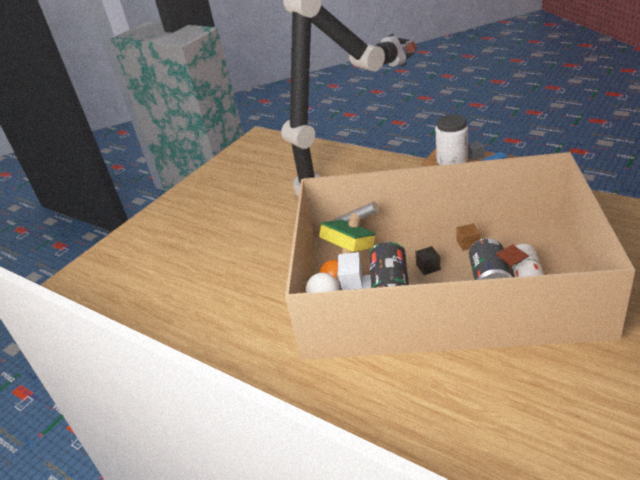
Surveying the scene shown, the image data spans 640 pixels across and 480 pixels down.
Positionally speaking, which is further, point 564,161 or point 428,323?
point 564,161

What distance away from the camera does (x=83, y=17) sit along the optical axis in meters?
3.839

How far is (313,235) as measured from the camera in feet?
4.935

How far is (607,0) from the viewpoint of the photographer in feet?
13.584

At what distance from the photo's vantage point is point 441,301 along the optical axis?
3.590ft

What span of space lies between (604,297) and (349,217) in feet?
1.863

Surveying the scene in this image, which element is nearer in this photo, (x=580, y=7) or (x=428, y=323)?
(x=428, y=323)

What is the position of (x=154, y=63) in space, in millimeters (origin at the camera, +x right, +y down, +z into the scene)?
(-583, -622, 2156)

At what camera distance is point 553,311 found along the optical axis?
1096 millimetres

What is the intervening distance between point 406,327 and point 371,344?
3.13 inches

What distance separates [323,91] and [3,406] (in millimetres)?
2784

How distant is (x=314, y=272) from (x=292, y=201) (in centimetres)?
31.9

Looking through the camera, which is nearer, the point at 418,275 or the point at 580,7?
the point at 418,275

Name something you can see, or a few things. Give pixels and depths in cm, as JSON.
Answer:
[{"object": "cube", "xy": [467, 236], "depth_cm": 136.8}]

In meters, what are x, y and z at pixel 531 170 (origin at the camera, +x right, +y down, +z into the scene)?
(0.474, -0.156, 1.372)

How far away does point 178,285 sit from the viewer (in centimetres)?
144.9

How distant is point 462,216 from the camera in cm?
145.8

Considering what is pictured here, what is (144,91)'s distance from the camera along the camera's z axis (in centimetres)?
228.3
